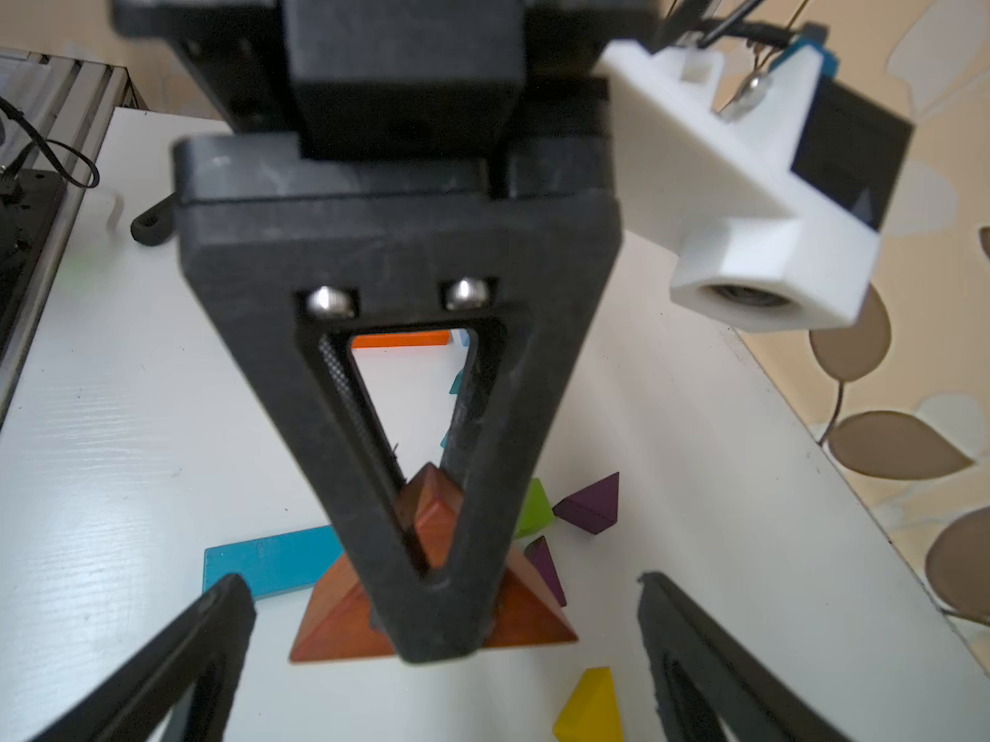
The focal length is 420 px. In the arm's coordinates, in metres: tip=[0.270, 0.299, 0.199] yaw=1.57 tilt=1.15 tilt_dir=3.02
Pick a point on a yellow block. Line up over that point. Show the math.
Yellow block: at (596, 684)
Where the gripper would land: (441, 600)
Offset right in the picture ≈ 0.147 m
Offset up in the picture ≈ -0.003 m
Picture right, in the arm's axes = (cos(yaw), sin(yaw)) = (cos(1.57), sin(1.57)) = (0.001, 1.000)
Picture up, in the arm's axes = (-sin(yaw), cos(yaw)) = (-1.000, 0.001)
Move = offset right × picture right + offset up × picture up = 0.147 × (0.001, 1.000) + (-0.003) × (-1.000, 0.001) = (0.003, 0.147) m
Target = tip + move = (0.270, 0.299) + (0.003, 0.147) = (0.273, 0.446) m
Distance to move = √(0.003² + 0.147²) = 0.147 m
Lined up before the move (within 0.02 m)? 0.147 ≥ 0.02, so no
